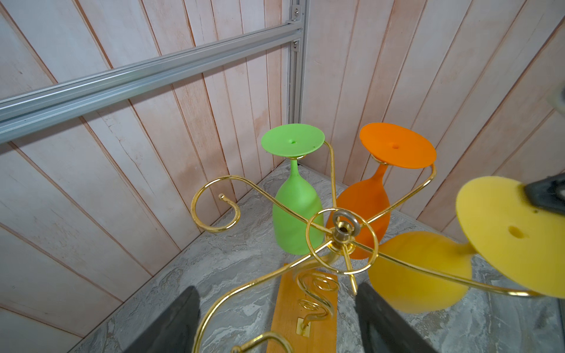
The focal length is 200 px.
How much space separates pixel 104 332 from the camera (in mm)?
391

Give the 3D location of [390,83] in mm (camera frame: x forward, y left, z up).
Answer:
(468, -269, 217)

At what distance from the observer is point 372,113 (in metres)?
0.529

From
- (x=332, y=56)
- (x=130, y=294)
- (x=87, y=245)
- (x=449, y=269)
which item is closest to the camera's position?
(x=449, y=269)

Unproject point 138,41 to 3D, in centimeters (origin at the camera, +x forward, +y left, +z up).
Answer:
(29.9, 20.9, 19.9)

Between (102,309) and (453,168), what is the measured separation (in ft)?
2.770

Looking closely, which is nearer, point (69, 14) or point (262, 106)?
point (69, 14)

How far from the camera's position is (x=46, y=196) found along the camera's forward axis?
0.285 meters

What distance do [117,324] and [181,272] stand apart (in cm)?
13.9

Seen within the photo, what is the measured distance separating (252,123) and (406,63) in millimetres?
385

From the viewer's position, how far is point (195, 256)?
0.492 meters

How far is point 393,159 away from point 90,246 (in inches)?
19.34

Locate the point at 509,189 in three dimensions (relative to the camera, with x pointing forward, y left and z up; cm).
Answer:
(14.8, -17.5, -0.5)

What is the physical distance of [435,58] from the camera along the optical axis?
0.399 meters

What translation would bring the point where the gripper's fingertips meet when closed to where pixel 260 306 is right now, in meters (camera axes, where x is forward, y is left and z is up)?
(0.319, 0.033, -0.191)

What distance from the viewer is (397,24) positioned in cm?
40.8

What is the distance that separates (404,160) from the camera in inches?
7.30

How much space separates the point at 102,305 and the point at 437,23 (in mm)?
843

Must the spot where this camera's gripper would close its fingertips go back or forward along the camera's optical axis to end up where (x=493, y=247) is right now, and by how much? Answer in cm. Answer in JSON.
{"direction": "forward", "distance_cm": 3.2}

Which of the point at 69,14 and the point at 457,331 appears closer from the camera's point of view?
the point at 69,14

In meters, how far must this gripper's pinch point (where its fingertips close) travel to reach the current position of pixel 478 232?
0.141

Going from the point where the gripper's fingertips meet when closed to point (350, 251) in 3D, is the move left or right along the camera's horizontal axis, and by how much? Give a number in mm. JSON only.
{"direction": "right", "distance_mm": 62}

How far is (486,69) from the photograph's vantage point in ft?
1.197

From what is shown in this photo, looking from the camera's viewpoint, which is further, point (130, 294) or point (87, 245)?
point (130, 294)

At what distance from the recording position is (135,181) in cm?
37.3

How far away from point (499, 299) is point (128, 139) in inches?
30.91

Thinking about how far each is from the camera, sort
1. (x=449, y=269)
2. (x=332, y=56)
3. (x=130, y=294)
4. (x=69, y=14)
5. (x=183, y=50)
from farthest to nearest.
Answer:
1. (x=332, y=56)
2. (x=130, y=294)
3. (x=183, y=50)
4. (x=69, y=14)
5. (x=449, y=269)
